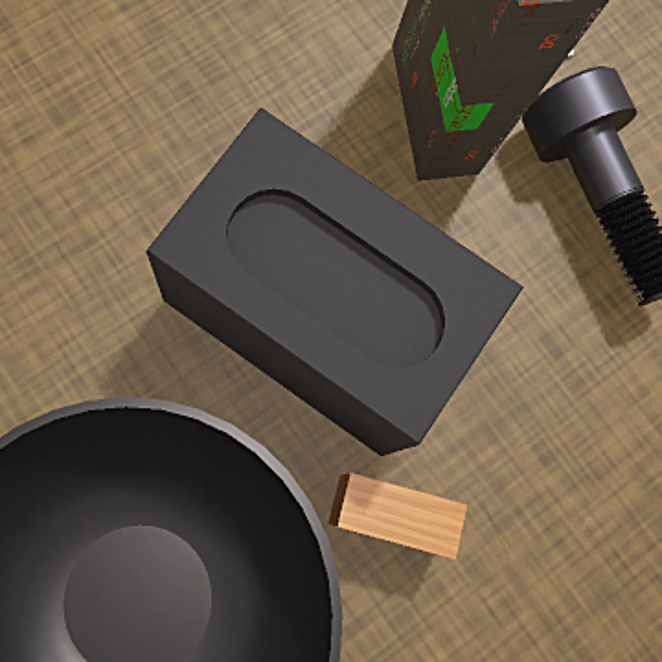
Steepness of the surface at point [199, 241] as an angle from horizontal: 0°
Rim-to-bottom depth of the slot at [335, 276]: 0.2 inches
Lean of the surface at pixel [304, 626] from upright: 27°
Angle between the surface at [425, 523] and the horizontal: 0°
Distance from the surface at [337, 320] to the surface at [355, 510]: 2.6 inches
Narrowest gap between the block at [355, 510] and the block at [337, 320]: 0.4 inches
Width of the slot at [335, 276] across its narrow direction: 1.2 inches
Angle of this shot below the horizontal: 76°
